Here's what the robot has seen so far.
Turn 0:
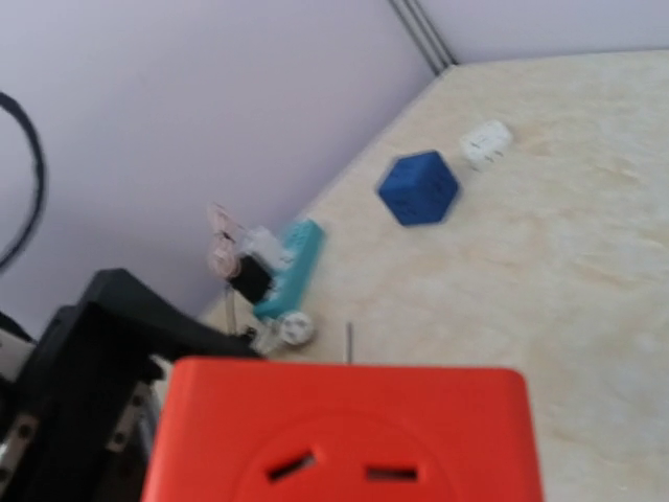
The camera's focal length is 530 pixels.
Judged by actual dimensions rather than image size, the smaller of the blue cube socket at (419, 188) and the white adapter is the white adapter.
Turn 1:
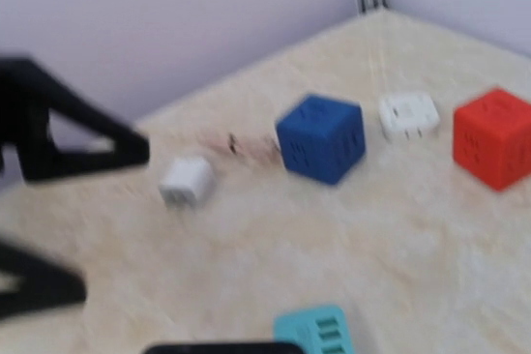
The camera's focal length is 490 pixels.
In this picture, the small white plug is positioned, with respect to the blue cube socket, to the right.
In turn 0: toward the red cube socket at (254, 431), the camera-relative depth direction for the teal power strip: closer
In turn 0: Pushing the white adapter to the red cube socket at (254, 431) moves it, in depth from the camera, closer
